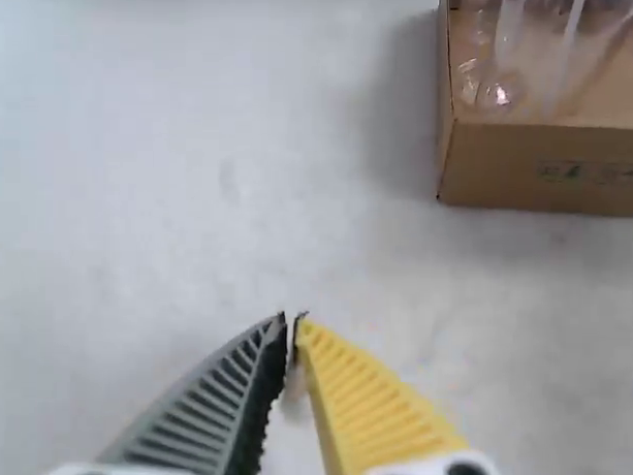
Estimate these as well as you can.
camera depth of the cardboard box seen at x=505, y=171: 19.1 cm
the table seen at x=144, y=193 z-depth: 24.0 cm
the spot at pixel x=324, y=360 camera range: 11.1 cm
less depth (the spot at pixel x=128, y=114 vs the spot at pixel x=530, y=121): the spot at pixel x=530, y=121
